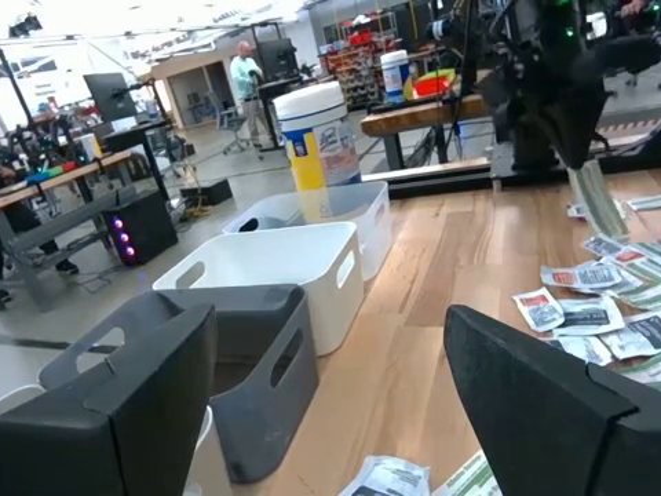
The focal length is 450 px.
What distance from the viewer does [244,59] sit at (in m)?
5.217

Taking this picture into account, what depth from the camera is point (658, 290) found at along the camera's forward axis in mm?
392

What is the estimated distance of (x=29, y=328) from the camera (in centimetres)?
276.8

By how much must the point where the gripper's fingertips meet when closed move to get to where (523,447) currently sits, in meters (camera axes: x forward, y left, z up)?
(-0.030, -0.031, -0.015)

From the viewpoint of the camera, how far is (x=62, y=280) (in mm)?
3533

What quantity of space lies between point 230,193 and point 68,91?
88.10 inches

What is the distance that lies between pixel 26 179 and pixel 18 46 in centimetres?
249.2

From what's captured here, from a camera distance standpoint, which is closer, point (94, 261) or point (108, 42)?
point (94, 261)

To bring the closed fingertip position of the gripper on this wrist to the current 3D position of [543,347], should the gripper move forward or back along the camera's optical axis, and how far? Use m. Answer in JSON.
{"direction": "back", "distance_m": 0.027}

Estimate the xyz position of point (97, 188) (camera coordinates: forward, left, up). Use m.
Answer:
(3.440, 1.872, 0.481)

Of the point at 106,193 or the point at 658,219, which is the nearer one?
the point at 658,219

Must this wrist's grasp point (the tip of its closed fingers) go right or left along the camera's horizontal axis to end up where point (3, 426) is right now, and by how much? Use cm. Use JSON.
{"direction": "left", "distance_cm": 2.9}

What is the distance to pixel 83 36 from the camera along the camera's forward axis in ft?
15.776

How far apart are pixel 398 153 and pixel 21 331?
262.8 cm

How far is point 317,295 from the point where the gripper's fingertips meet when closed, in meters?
0.270

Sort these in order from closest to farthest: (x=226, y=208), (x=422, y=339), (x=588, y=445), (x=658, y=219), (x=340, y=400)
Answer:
(x=588, y=445) → (x=340, y=400) → (x=422, y=339) → (x=658, y=219) → (x=226, y=208)

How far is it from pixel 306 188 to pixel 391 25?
507.3cm

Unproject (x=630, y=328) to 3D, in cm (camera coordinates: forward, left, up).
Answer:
(35.6, -23.0, -6.2)

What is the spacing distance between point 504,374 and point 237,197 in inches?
176.95

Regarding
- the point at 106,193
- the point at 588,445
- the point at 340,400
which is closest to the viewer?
the point at 588,445

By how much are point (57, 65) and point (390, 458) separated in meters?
5.749

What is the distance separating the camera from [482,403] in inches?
3.62

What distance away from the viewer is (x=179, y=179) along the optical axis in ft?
16.625

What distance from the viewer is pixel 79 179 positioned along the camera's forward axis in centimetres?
330.4

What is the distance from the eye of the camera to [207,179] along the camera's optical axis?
17.135 feet

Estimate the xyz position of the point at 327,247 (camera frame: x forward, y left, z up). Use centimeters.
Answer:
(49.9, 0.5, 0.1)
